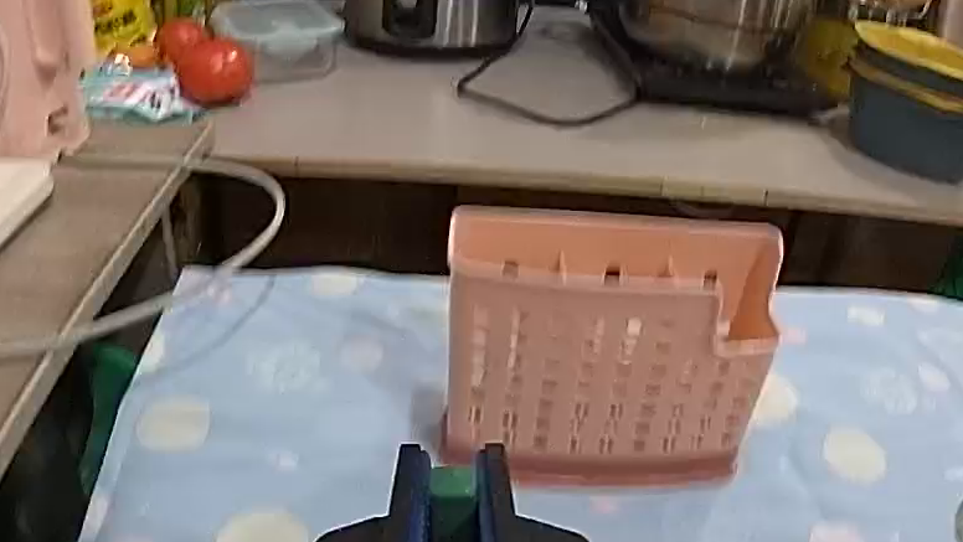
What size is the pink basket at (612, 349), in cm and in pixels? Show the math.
True span ≈ 15.8 cm
Opposite edges: (604, 483), (617, 216)
Apparent span = √((617 - 604)² + (483 - 216)²) = 267 px
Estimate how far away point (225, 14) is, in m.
0.928
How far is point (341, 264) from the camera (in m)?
0.924
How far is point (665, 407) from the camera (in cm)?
40.9
